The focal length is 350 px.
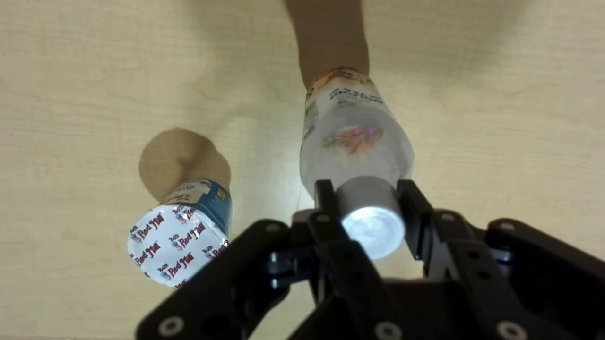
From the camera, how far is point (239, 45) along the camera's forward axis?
341 mm

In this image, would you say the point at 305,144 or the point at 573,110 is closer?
the point at 305,144

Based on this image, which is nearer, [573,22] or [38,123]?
[573,22]

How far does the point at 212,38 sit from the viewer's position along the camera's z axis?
33.8cm

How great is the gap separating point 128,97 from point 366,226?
0.313m

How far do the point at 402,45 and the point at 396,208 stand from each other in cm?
24.7

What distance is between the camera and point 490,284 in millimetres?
86

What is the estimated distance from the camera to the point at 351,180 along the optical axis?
0.163 meters

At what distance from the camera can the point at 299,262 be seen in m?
0.120

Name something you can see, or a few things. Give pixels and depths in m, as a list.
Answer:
- bottle [351,147]: 0.180 m

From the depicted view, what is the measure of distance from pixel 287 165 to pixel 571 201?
0.344m

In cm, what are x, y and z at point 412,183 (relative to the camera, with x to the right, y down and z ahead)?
(5.0, 0.6, 16.1)

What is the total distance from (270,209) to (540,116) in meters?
0.315

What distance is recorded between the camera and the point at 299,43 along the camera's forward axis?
34.2 cm

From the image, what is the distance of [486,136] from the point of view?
0.383m

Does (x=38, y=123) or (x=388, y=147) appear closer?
(x=388, y=147)

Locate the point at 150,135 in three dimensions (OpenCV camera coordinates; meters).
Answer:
(-0.167, -0.038, 0.375)

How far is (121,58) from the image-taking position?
0.343m
